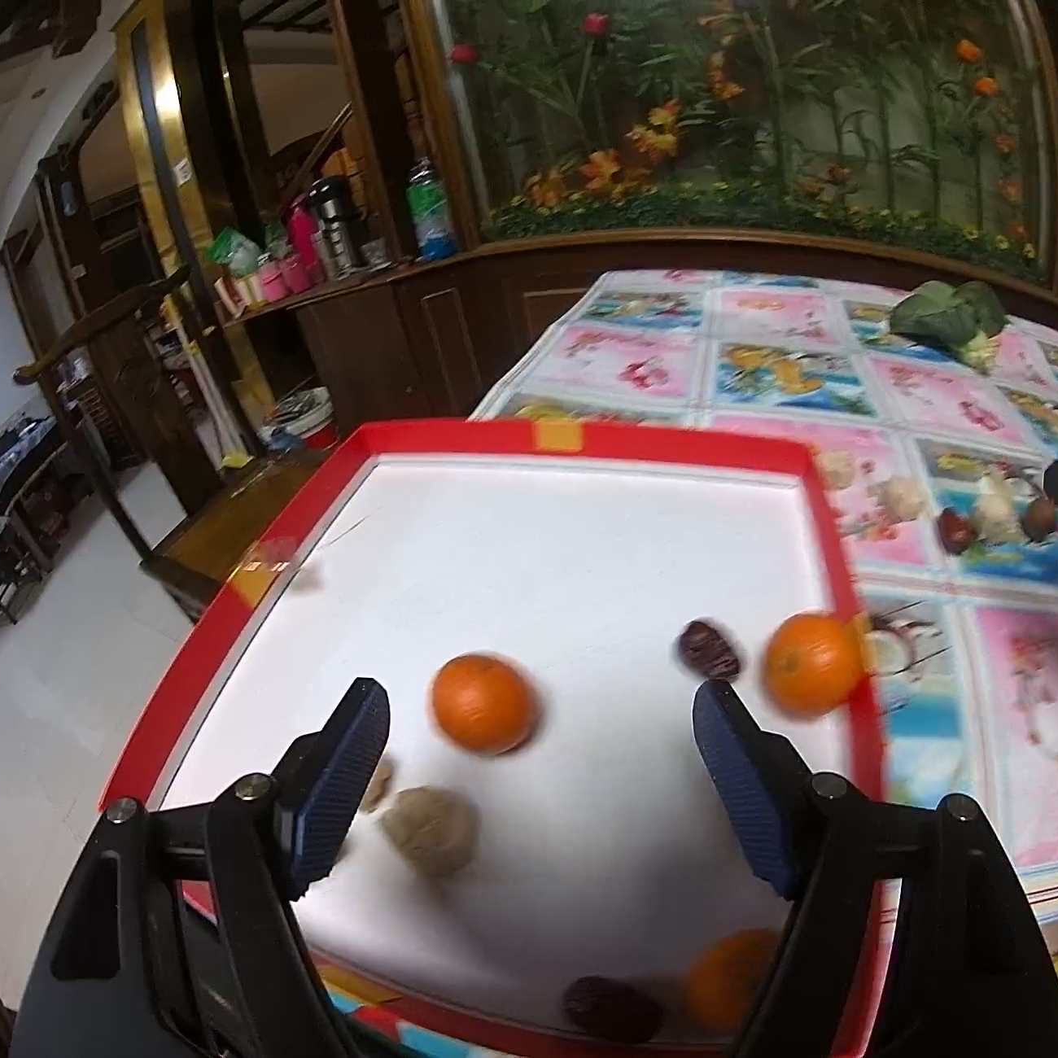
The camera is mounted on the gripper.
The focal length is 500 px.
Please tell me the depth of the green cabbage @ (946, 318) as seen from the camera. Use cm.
Roughly 33.6 cm.
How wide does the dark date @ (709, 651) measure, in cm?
Roughly 1.8 cm.
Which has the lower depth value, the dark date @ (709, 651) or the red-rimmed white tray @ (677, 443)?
The dark date.
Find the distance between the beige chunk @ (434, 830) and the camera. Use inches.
Roughly 5.0 in.
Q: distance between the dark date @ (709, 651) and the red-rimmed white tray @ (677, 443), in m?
Roughly 0.127 m.
